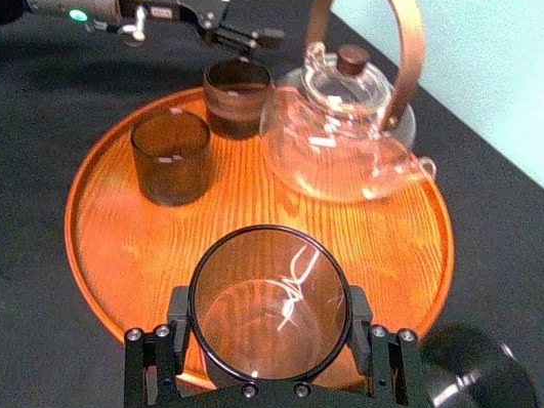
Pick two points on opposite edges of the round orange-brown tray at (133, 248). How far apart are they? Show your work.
Actual size ~ 32.7 cm
Edges: (65, 216), (445, 209)
Size in pixels = sqrt((445 - 65)**2 + (216 - 209)**2) = 380 px
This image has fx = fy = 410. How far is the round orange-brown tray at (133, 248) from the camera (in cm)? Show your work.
Distance = focal length * actual size / size in pixels = 410 * 32.7 / 380 = 35.3 cm
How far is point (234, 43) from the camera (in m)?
0.36
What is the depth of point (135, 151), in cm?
32.4
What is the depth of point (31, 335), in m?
0.27
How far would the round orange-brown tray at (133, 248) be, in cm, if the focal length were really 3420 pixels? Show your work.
Distance = focal length * actual size / size in pixels = 3420 * 32.7 / 380 = 294.3 cm
